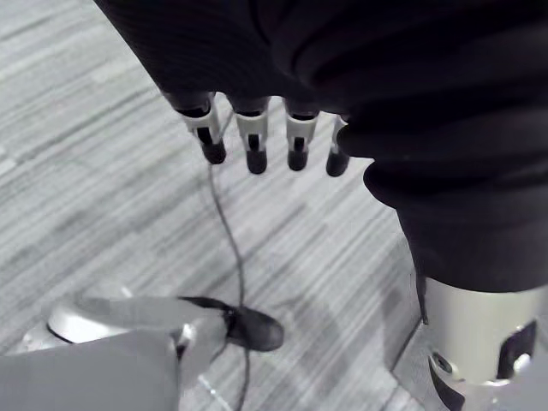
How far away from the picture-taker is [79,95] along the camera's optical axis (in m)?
0.578

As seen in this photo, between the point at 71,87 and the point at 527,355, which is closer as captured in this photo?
the point at 527,355

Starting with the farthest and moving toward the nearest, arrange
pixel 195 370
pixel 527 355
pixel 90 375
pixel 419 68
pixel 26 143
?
pixel 26 143, pixel 195 370, pixel 90 375, pixel 527 355, pixel 419 68

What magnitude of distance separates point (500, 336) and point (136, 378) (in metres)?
0.210

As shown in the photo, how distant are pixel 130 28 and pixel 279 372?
1.854ft

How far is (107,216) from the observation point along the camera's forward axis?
20.66 inches

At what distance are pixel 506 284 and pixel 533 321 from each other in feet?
0.083

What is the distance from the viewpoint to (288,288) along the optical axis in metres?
0.552

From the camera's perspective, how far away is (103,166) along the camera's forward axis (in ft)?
1.797

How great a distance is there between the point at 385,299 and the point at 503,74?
616 millimetres

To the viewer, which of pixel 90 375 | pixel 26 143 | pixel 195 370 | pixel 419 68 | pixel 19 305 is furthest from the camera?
pixel 26 143

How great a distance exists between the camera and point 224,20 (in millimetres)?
64

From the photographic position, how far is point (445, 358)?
0.336ft

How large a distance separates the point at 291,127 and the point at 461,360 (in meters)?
0.131

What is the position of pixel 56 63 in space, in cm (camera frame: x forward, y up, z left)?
(58.8, 34.4, 51.1)

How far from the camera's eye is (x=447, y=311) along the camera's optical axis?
8.2 cm

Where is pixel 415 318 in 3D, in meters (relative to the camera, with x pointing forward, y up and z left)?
(0.583, -0.232, -0.302)

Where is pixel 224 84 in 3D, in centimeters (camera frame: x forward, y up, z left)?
(9.7, 4.9, 2.1)

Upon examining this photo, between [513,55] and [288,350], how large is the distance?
56.5cm

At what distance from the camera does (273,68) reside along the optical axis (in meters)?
0.082

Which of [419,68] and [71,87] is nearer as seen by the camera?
[419,68]

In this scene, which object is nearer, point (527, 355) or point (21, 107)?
point (527, 355)

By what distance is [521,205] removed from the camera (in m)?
0.049
